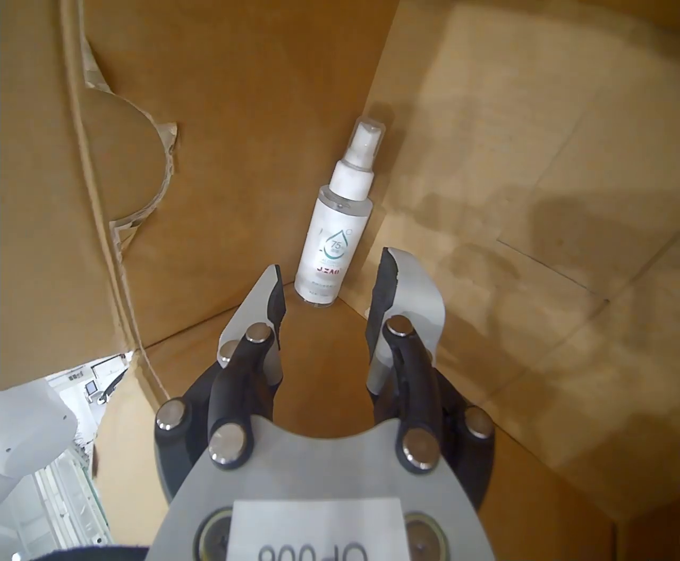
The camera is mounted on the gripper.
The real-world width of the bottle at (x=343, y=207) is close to 1.4 inches.
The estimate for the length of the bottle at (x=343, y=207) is 5.4 inches.
